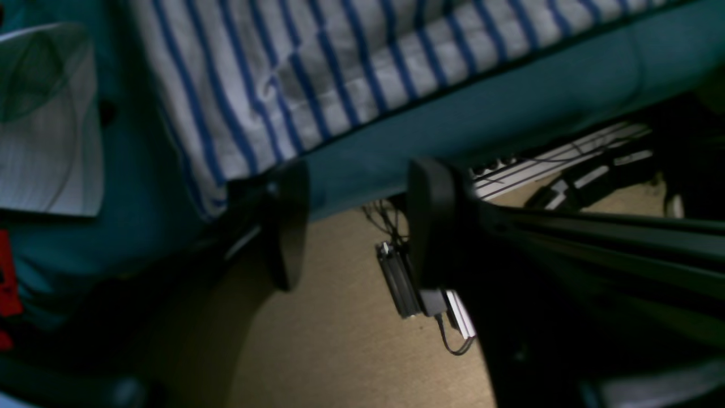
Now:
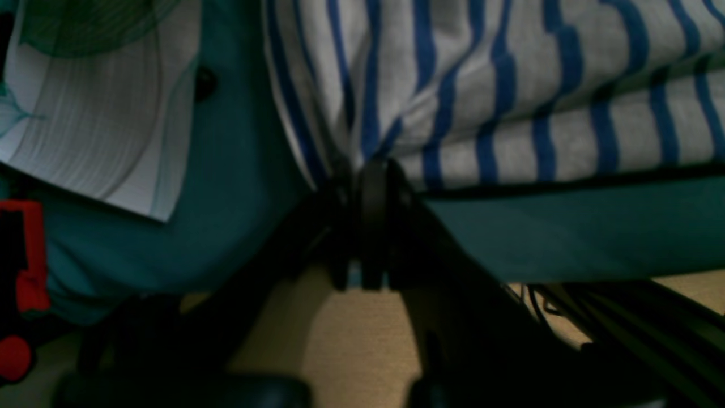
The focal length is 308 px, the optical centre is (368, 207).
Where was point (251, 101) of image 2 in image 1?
[141, 117]
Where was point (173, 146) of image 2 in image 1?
[93, 161]
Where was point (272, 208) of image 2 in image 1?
[171, 185]
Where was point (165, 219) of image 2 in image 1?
[95, 214]
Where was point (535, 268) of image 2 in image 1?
[355, 179]
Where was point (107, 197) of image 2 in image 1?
[49, 209]
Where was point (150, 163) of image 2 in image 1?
[78, 177]
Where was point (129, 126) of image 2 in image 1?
[59, 155]
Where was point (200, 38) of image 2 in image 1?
[98, 84]
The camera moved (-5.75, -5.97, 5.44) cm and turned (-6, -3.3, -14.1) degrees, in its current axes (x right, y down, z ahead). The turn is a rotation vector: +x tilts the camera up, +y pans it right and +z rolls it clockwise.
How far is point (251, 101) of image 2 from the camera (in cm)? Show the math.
In image 1: (141, 117)
Lens distortion: small
With the camera's turn undone = (141, 117) rotated by (6, 3.3, 14.1) degrees = (190, 33)
Shift in y = 33 - 101 = -68 px
Pixels from centre = 33 - 207 = -174 px
Depth = (focal length · move down - pixels from centre · move ahead) / shift = (308 · (-5.97) - (-174) · 5.44) / (-68) = (-1838.76 - (-946.56)) / (-68) = -892.2 / (-68) = 13.1 cm
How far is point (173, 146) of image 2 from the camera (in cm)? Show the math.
In image 1: (93, 161)
Lens distortion: small
With the camera's turn undone = (93, 161) rotated by (6, 3.3, 14.1) degrees = (138, 67)
Shift in y = 67 - 146 = -79 px
Pixels from centre = 67 - 207 = -140 px
Depth = (focal length · move down - pixels from centre · move ahead) / shift = (308 · (-5.97) - (-140) · 5.44) / (-79) = (-1838.76 - (-761.6)) / (-79) = -1077.16 / (-79) = 13.6 cm
